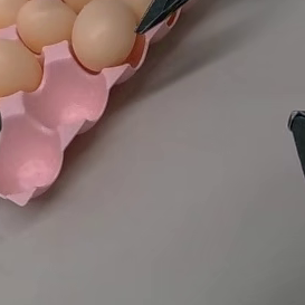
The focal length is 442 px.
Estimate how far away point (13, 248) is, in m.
0.222
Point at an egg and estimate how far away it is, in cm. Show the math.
Position in the image: (104, 31)
Edges: (72, 34), (135, 34)
Span in pixels = 135 − 72 = 63 px
True span ≈ 3.8 cm
Distance = focal length × true span ÷ span in pixels = 442 × 3.8 ÷ 63 = 26.7 cm
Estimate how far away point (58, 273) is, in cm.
20.9
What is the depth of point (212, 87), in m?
0.272
